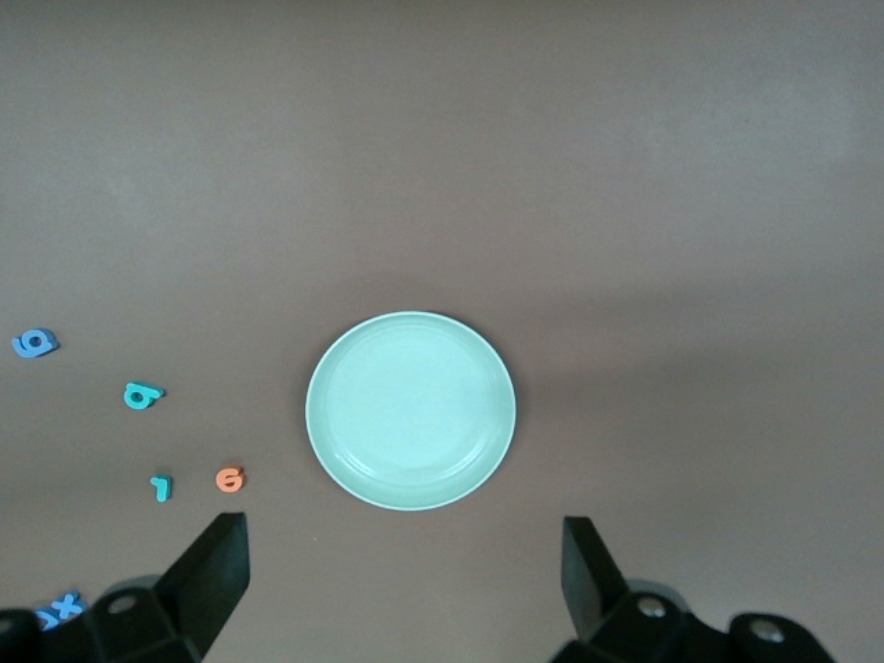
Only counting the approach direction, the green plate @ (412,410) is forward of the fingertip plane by thirty-six centimetres.
